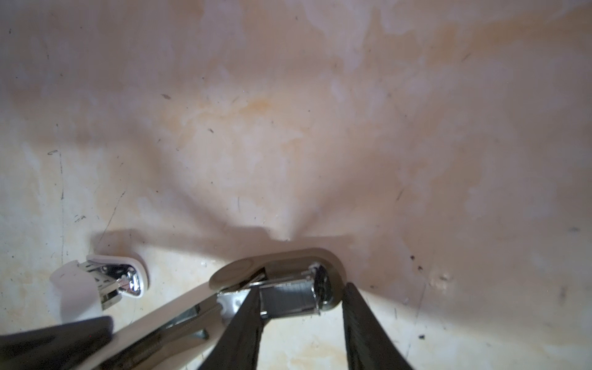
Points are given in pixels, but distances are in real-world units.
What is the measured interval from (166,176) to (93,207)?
0.081 meters

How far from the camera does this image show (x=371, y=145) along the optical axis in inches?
3.51

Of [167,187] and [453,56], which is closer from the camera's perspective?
[453,56]

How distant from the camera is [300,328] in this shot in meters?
0.117

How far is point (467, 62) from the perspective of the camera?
2.94 inches

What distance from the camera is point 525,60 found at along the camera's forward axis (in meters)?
0.070

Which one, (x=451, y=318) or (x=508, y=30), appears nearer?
(x=508, y=30)

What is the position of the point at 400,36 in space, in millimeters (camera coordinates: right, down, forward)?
(38, -52, 79)

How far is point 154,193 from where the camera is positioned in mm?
134

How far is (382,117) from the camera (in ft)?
0.282

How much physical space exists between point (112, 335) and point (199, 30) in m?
0.133

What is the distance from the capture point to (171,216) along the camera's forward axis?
133mm

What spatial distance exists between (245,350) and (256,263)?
4.5cm

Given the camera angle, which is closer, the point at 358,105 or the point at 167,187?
the point at 358,105

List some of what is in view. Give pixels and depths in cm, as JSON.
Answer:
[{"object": "staples", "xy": [288, 296], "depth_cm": 9.2}]

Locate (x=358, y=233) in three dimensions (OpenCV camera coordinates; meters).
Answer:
(0.027, 0.023, 0.097)

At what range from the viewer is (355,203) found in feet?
0.314

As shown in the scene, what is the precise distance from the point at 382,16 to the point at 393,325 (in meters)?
0.127
